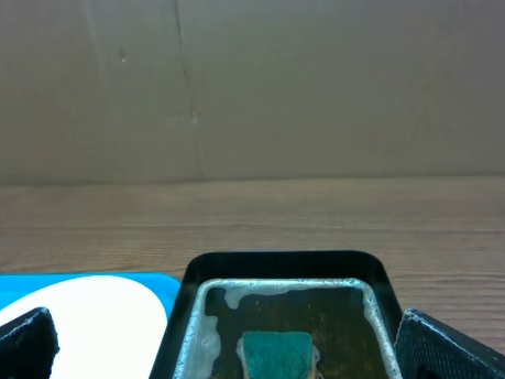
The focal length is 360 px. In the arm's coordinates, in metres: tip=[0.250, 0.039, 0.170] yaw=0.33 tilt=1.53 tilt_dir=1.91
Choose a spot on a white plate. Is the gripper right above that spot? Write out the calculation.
White plate: pixel (107, 310)
Going straight down, the gripper lands: below the image
Offset right in the image ≈ -0.139 m
Offset up in the image ≈ 0.201 m
Image right, in the arm's axes = (cos(yaw), sin(yaw)) = (cos(0.33), sin(0.33)) = (0.946, 0.324)
Image up, in the arm's axes = (-sin(yaw), cos(yaw)) = (-0.324, 0.946)
Move = offset right × image right + offset up × image up = -0.139 × (0.946, 0.324) + 0.201 × (-0.324, 0.946) = (-0.197, 0.145) m
Goal = tip + move = (0.250, 0.039) + (-0.197, 0.145) = (0.053, 0.184) m
Distance to move = √((-0.197)² + 0.145²) = 0.245 m
Lined up (within 0.02 m)? 0.245 ≥ 0.02, so no
